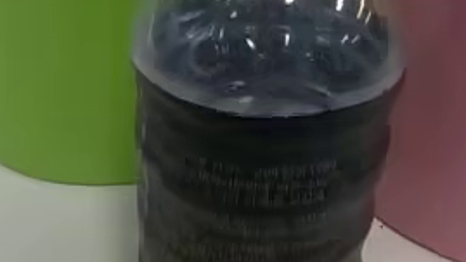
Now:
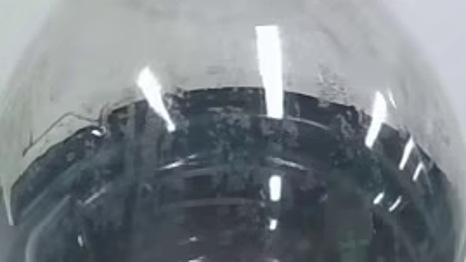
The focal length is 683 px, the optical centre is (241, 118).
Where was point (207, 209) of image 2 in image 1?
moved
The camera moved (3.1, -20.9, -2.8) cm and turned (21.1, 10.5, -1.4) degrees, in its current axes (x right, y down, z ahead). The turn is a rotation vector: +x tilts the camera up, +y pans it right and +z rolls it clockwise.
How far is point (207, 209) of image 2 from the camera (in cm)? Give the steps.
In image 1: it moved, so can't triangulate
Estimated depth: about 8.1 cm
